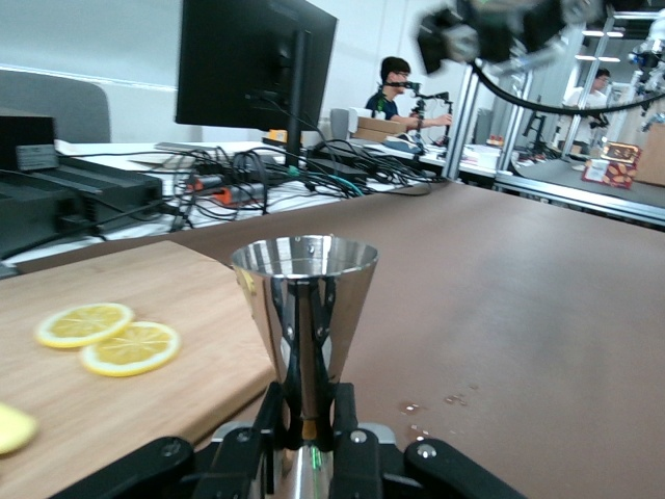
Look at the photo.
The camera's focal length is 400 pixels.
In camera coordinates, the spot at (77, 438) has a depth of 20.3 centimeters.
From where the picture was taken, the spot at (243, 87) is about 91.2 centimeters away.
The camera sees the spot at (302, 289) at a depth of 11.1 centimeters.
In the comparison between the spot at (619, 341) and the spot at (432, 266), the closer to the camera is the spot at (619, 341).
